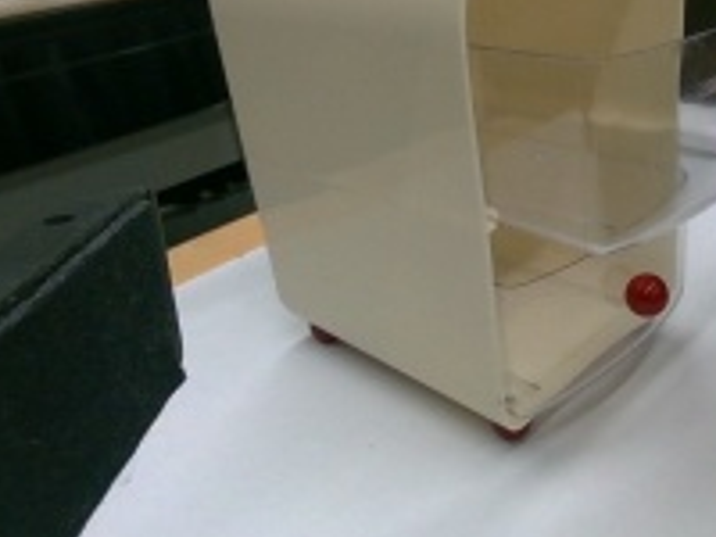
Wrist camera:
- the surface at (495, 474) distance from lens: 30.2 cm
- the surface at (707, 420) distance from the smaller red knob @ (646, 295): 6.3 cm
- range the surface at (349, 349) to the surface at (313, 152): 12.2 cm
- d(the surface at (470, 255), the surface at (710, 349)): 15.1 cm
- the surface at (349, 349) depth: 40.6 cm
